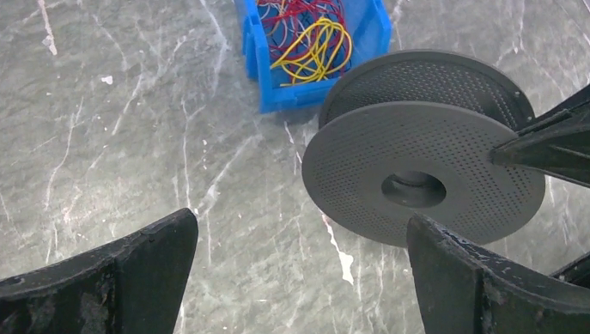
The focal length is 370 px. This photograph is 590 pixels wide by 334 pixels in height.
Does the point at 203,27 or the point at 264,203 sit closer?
the point at 264,203

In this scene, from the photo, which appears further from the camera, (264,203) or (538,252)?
(538,252)

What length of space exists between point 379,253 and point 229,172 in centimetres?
20.6

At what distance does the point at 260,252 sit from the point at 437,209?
205 mm

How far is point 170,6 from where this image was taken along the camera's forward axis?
0.491m

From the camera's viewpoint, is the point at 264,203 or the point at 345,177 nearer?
the point at 345,177

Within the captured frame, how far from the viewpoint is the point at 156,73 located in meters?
0.463

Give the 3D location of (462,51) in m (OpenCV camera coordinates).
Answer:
(0.257, -0.177, 0.553)

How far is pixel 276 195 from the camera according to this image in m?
0.446

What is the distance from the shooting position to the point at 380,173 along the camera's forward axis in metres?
0.303

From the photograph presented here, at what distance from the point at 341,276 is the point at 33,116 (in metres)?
0.392

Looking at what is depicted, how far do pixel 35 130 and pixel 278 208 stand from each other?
11.08 inches

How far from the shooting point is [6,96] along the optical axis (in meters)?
0.427

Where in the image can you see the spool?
(421, 174)

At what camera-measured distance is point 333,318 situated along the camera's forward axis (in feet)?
1.374

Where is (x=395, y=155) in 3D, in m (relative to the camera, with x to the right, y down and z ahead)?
(0.078, -0.009, 0.282)

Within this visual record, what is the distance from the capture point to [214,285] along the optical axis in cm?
40.8

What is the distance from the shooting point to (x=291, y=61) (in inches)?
19.00
